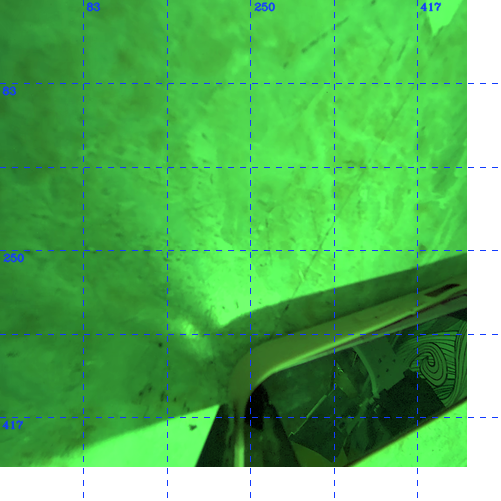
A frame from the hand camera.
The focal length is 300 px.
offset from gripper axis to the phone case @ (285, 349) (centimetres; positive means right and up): +1.4, +1.8
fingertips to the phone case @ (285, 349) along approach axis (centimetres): 1.0
